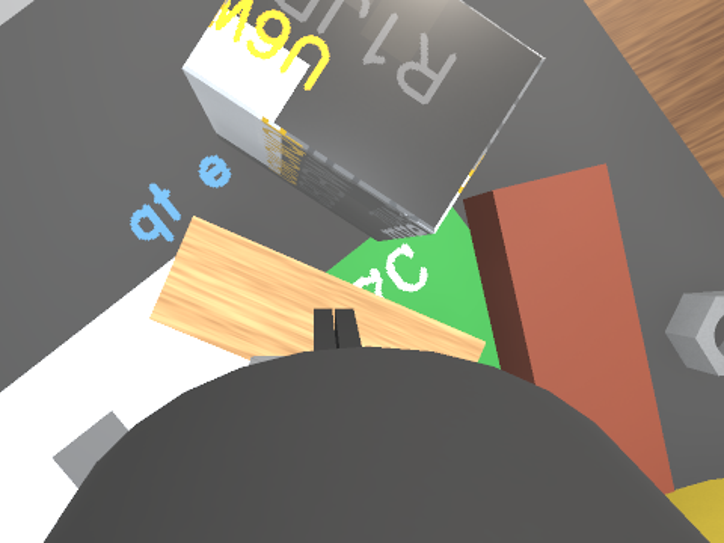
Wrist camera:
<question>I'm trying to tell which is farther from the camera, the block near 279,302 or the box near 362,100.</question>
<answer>block</answer>
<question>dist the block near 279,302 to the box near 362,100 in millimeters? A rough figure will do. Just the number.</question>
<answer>61</answer>
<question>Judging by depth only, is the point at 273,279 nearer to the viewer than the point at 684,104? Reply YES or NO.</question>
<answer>YES</answer>
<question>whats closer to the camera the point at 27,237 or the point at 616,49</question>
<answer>point at 27,237</answer>
